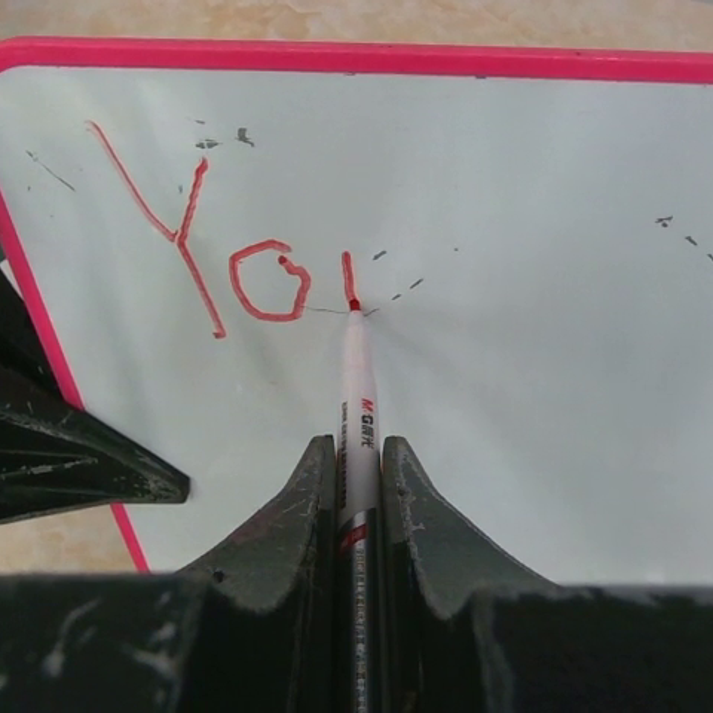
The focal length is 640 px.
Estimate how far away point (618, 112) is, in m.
0.15
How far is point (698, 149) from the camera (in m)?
0.15
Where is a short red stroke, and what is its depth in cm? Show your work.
Pixel: (263, 245)
Edges: (252, 245), (289, 319)
Span in the image = √((289 − 252)² + (319 − 245)²) = 83 px
Real span ≈ 2.5 cm
Distance = focal length × real span / span in the image = 640 × 2.5 / 83 = 19.3 cm
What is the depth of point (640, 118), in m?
0.15
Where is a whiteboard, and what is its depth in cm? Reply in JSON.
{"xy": [687, 263], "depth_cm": 16.9}
